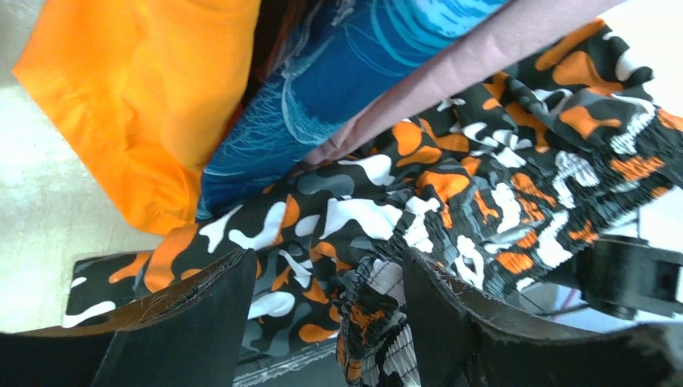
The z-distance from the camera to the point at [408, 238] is 0.173m.
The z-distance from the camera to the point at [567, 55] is 0.241m.
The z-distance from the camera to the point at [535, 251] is 0.227m.
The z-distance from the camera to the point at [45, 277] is 0.232m.
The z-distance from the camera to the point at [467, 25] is 0.073m.
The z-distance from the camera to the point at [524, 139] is 0.241m.
